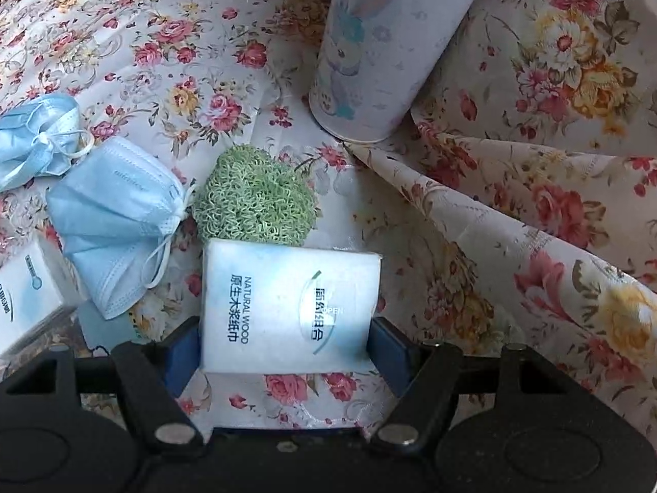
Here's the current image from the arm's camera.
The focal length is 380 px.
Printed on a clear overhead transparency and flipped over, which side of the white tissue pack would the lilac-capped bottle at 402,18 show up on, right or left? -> left
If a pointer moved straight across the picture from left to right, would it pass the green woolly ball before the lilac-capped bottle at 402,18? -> yes
